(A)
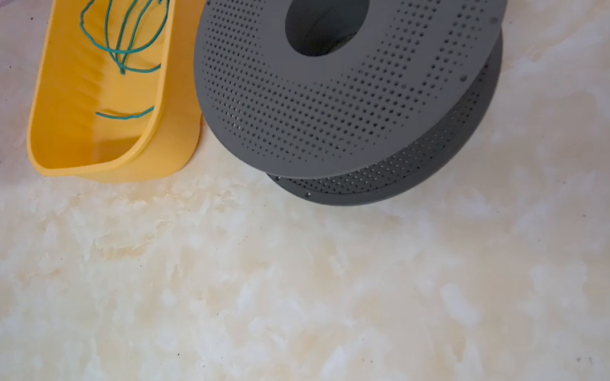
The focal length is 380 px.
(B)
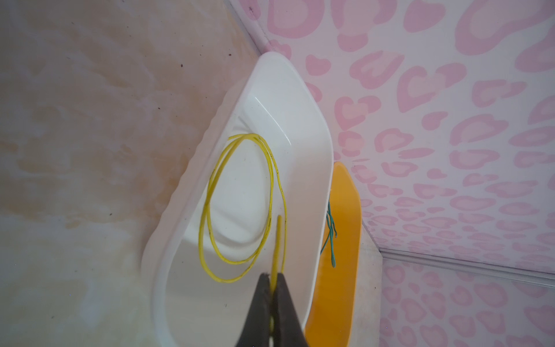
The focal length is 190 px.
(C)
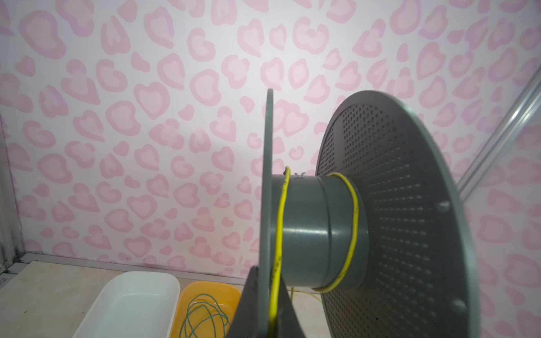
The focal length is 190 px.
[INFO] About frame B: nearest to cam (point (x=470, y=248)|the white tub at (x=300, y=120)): The white tub at (x=300, y=120)
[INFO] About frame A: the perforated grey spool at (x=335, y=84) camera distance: 0.23 metres
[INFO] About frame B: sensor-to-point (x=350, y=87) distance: 0.30 metres
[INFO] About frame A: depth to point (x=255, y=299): 0.29 metres
